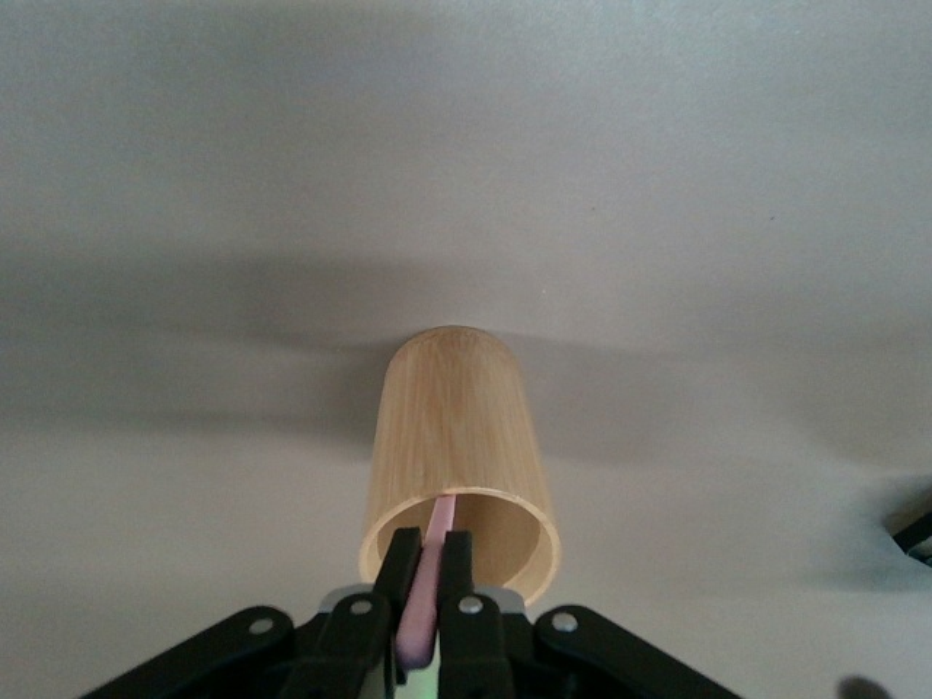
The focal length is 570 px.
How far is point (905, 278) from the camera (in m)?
0.293
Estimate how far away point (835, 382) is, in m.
0.329
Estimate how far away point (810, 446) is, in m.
0.357
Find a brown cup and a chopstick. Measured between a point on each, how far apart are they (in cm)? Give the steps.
Brown cup: at (453, 436), depth ≈ 22.5 cm
Chopstick: at (421, 597), depth ≈ 13.1 cm
Gap across the image ≈ 2.4 cm
Depth gap = 22.5 - 13.1 = 9.4 cm
Total distance = √(gap across the image² + depth gap²) = √(2.4² + 9.4²) = 9.7 cm
